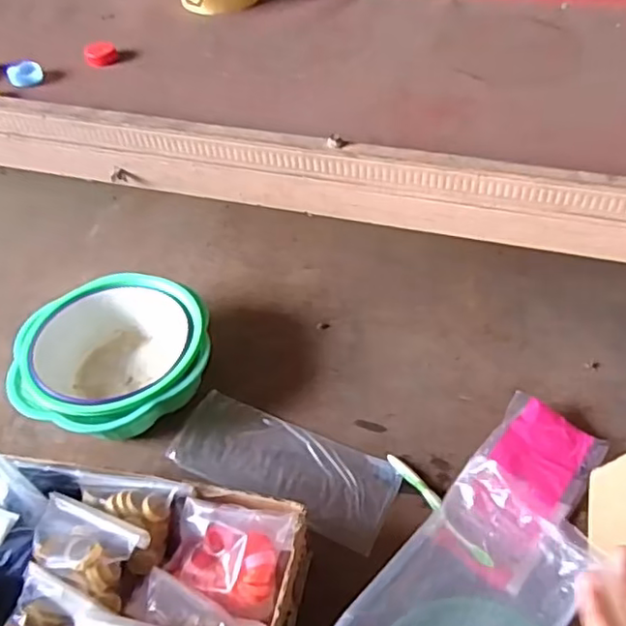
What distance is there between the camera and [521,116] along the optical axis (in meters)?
0.58

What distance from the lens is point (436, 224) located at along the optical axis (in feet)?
1.75

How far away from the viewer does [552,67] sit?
0.64 metres

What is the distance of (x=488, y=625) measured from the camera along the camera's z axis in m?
0.40

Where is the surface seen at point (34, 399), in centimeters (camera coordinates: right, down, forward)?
(-35.0, 10.9, 79.9)

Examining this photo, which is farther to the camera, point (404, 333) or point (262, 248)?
point (262, 248)

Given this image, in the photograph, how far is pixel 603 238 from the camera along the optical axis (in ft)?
1.59

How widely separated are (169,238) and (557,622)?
905mm

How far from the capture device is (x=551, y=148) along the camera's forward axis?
0.56 meters

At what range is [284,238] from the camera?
3.515 feet

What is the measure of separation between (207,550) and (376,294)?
1.612 ft

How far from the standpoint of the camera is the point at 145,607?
583 millimetres

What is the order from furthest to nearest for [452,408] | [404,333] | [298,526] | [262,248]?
[262,248] → [404,333] → [452,408] → [298,526]

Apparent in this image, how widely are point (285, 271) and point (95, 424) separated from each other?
1.279ft

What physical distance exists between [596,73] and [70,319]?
2.374ft

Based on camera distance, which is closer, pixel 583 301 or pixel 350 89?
pixel 350 89

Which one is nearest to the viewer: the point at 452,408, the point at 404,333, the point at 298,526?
the point at 298,526

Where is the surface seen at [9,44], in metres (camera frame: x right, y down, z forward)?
(-0.342, -0.303, 0.733)

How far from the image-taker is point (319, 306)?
969 millimetres

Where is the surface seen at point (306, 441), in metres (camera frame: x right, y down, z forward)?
(-0.009, 0.171, 0.817)

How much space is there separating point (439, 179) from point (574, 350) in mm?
485

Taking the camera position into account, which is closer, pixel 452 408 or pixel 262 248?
pixel 452 408

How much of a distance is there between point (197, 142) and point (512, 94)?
1.002 ft
